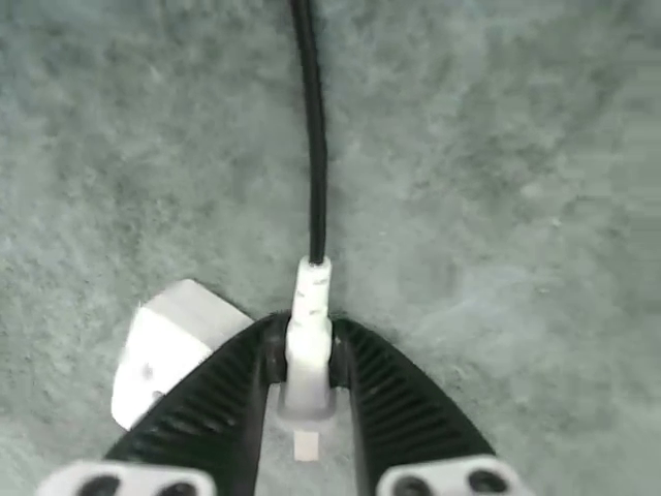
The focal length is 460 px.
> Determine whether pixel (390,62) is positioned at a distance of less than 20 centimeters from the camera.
yes
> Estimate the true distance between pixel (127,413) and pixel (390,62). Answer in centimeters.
around 11.0 centimeters
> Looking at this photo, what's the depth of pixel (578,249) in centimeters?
around 9.0 centimeters
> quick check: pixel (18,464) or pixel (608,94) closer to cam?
pixel (608,94)
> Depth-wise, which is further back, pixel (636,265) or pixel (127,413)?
pixel (127,413)
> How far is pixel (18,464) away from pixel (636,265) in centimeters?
around 31.1 centimeters
